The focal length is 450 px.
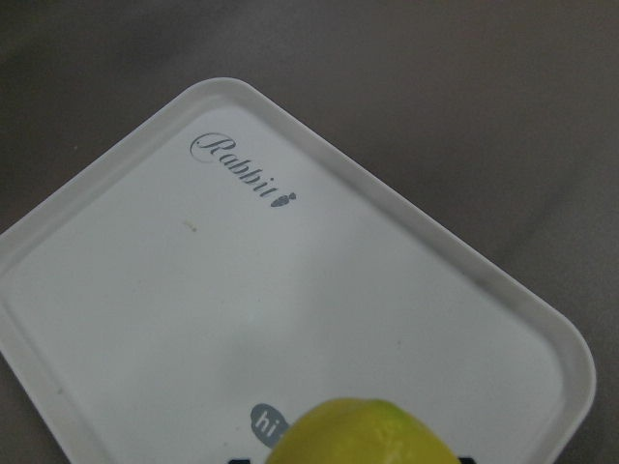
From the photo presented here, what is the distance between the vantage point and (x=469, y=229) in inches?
10.49

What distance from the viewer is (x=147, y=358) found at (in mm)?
251

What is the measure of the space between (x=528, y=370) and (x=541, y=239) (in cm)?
7.7

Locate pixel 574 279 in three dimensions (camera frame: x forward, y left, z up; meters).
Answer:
(0.247, -0.146, -0.027)

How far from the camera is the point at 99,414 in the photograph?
0.240 meters

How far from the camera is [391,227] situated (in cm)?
27.1

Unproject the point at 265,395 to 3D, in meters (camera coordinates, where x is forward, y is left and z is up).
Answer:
(0.236, 0.024, -0.087)

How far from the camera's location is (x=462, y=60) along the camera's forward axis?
1.063ft

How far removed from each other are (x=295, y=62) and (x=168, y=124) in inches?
4.17

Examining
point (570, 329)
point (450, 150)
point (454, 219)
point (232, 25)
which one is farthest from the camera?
point (232, 25)

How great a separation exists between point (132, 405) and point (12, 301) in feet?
0.352

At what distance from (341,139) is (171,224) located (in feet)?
0.414

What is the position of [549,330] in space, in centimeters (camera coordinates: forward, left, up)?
(23.2, -12.4, -5.2)

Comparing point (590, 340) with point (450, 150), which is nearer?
point (590, 340)

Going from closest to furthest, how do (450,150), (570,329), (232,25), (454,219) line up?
(570,329)
(454,219)
(450,150)
(232,25)

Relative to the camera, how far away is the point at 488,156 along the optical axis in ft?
0.942

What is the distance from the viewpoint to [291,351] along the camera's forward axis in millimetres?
245

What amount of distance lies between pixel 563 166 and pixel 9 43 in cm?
44.8

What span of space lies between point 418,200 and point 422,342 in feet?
0.289

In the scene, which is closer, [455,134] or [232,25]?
[455,134]

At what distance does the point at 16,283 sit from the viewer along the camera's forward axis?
28.0 centimetres

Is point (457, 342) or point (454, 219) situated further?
point (454, 219)

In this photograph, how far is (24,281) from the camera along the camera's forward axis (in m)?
0.280
